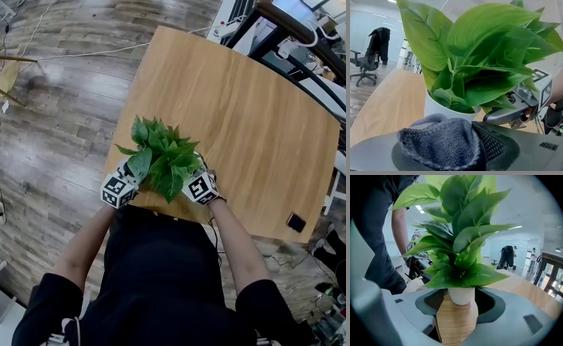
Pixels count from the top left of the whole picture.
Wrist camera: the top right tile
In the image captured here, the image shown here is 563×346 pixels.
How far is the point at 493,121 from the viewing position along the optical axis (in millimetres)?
130

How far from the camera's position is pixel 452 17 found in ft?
11.918

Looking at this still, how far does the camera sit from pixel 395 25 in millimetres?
3156

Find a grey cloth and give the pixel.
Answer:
(440,142)

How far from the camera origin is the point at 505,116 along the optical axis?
0.131 meters
